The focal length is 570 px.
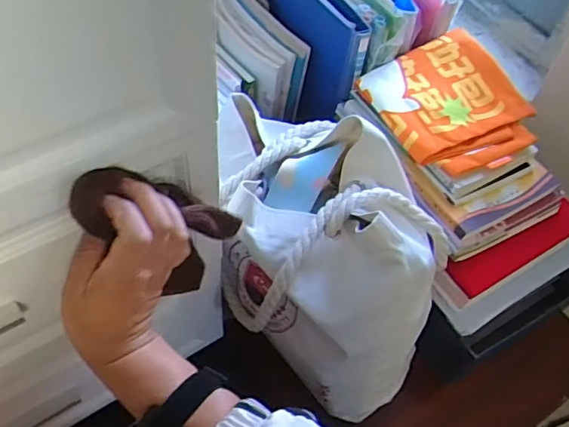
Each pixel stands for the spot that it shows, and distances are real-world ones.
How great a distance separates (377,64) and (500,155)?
19.6 cm

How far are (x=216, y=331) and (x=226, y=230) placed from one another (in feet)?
1.018

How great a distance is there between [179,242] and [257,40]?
437 millimetres

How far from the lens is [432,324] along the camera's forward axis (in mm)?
713

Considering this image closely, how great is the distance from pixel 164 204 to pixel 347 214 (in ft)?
0.807

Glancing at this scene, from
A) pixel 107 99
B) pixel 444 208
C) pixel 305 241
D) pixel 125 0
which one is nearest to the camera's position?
pixel 125 0

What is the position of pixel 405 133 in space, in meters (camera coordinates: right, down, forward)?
(0.148, -0.098, 0.694)

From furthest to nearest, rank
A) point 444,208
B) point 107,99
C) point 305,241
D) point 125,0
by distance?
point 444,208, point 305,241, point 107,99, point 125,0

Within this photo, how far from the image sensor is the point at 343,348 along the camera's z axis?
59.9 cm

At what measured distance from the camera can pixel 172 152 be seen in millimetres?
432

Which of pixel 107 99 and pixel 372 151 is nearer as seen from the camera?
pixel 107 99

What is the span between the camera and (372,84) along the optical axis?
0.724m

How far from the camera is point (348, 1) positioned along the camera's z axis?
29.26 inches

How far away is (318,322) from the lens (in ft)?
1.932

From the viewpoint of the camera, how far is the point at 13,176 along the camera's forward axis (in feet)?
1.188

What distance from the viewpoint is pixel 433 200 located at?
70.4 cm

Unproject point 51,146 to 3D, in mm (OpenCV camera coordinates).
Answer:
(-148, -43, 362)

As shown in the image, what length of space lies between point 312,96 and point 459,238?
0.305 meters

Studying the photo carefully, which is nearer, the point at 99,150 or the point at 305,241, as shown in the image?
the point at 99,150

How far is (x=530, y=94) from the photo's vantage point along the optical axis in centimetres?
96.7

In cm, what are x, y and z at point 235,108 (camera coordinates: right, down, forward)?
(-5.6, -12.0, 64.9)

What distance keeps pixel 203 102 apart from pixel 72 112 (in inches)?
3.62
